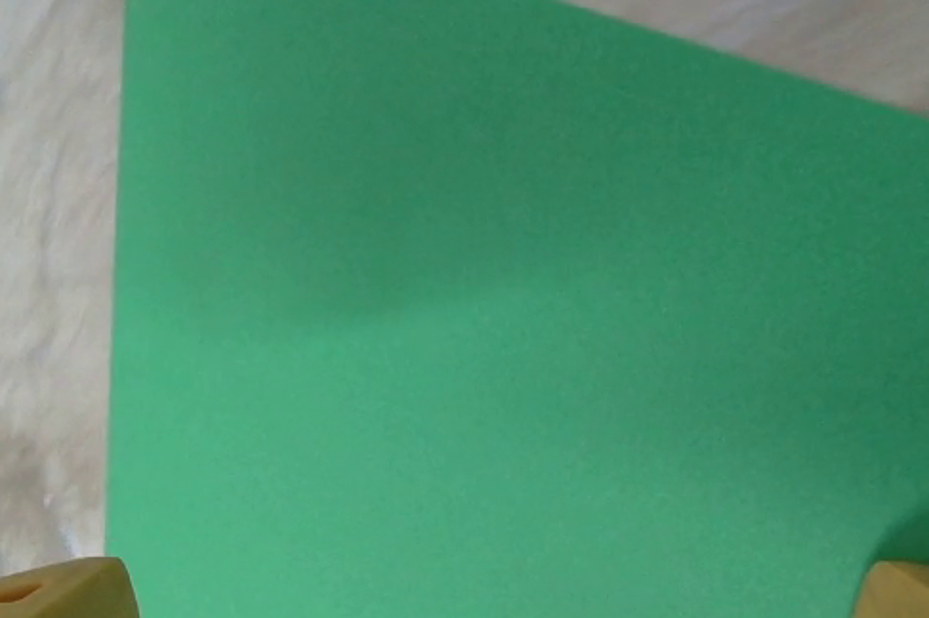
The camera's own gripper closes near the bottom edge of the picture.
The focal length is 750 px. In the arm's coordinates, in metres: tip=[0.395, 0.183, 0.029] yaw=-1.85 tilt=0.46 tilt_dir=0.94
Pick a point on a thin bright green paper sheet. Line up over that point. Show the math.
Thin bright green paper sheet: at (557, 336)
Going straight down, the gripper lands at: (548, 524)
Offset right in the picture ≈ 0.002 m
Offset up in the picture ≈ 0.029 m
Picture right, in the arm's axes = (cos(yaw), sin(yaw)) = (cos(-1.85), sin(-1.85)) = (-0.276, -0.961)
Picture up, in the arm's axes = (-sin(yaw), cos(yaw)) = (0.961, -0.276)
Move = offset right × picture right + offset up × picture up = 0.002 × (-0.276, -0.961) + 0.029 × (0.961, -0.276) = (0.027, -0.010) m
Target = tip + move = (0.395, 0.183) + (0.027, -0.010) = (0.422, 0.173) m
Length of the move = √(0.027² + (-0.010)²) = 0.029 m
Lined up to begin with (within 0.02 m)? 0.029 ≥ 0.02, so no
